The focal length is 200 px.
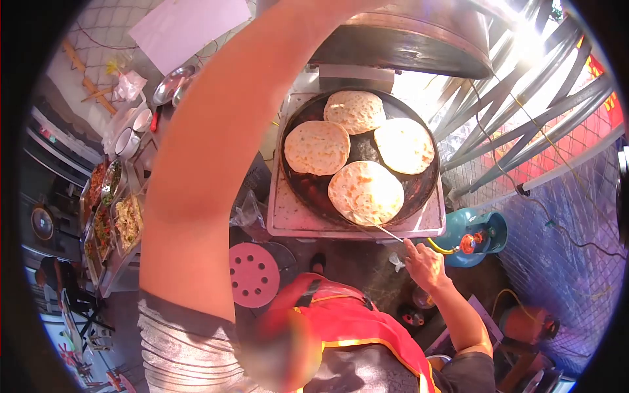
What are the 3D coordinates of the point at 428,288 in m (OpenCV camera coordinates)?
(0.219, 0.194, 0.367)

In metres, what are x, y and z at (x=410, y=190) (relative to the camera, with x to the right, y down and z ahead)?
(0.281, -0.031, 0.642)

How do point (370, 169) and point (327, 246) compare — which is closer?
point (370, 169)

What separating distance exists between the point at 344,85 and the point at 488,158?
88.6 centimetres

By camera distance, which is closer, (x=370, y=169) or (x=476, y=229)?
(x=370, y=169)

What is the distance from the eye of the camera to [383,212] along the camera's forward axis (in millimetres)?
606

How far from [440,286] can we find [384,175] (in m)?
0.408

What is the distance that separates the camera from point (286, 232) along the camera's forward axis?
0.631m

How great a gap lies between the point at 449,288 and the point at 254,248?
796mm

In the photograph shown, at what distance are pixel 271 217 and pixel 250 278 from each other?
38.3cm

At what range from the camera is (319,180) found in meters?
0.663

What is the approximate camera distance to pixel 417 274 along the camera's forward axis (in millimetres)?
391

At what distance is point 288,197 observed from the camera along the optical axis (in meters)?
0.680

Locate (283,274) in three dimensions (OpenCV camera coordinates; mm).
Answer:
(-283, 486, 1222)

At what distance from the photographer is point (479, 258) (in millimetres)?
835

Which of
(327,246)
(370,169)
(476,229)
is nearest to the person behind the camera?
(370,169)

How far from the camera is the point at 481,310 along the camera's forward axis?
0.758 m

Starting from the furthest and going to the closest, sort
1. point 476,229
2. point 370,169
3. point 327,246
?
point 327,246
point 476,229
point 370,169

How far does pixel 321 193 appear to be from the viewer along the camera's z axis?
640mm

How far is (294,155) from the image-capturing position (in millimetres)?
670

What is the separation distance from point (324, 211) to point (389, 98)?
0.549m

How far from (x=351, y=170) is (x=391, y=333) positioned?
20.37 inches
